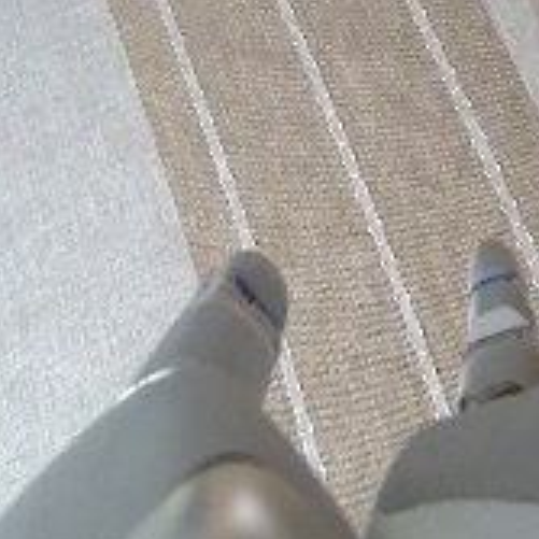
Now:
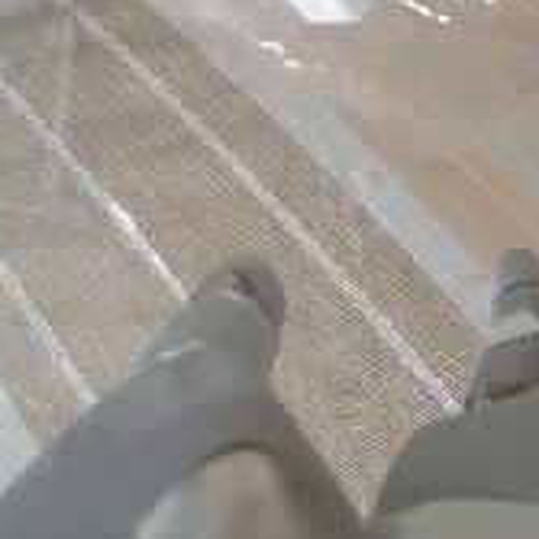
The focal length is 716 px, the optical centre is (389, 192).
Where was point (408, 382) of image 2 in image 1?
[484, 194]
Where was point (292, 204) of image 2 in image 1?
out of view
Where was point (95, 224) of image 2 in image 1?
out of view
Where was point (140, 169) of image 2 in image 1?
out of view
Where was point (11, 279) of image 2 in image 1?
out of view
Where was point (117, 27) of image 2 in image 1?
out of view
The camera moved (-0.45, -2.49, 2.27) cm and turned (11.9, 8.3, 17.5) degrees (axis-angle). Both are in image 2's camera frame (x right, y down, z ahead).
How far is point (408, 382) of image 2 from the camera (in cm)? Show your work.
Match in image 1: (484, 194)
Lens distortion: small, but non-square pixels can throw off triangulation
Depth by eye ≈ 54.4 cm
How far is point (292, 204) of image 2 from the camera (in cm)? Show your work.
Match in image 1: out of view, so can't triangulate
Depth by eye ≈ 61.7 cm
